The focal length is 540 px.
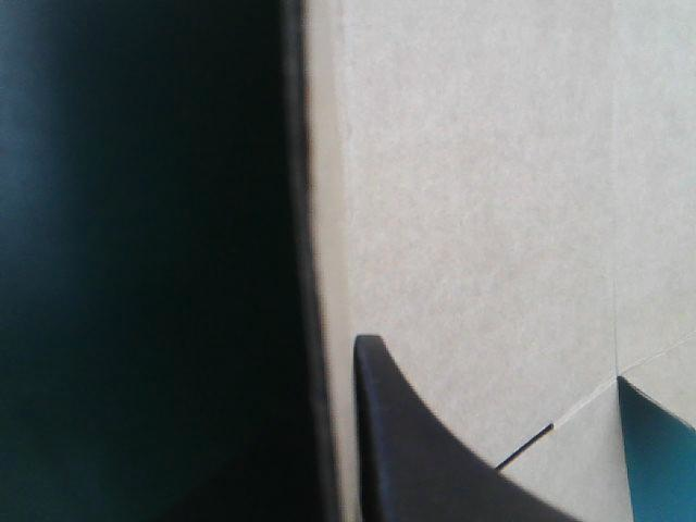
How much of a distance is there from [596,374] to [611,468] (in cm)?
5.2

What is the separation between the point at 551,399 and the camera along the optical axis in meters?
0.248

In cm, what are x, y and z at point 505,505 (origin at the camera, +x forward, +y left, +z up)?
(6.0, -1.8, -3.0)

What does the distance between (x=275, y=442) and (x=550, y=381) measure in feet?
0.668

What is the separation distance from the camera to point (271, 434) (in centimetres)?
7.9

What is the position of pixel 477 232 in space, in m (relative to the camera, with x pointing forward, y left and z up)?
(0.219, -0.055, 0.001)

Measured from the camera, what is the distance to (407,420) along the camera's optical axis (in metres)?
0.082

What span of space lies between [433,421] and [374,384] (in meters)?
0.014

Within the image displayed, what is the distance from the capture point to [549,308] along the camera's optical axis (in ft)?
0.810

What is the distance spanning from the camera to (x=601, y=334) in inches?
10.66

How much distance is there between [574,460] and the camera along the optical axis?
259 mm

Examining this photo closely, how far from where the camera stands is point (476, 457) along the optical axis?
0.072m

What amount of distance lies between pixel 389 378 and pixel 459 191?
13.1 cm

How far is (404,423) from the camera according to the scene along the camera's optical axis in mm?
81

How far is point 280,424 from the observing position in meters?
0.084

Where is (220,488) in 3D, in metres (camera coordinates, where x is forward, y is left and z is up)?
(0.065, 0.015, -0.031)
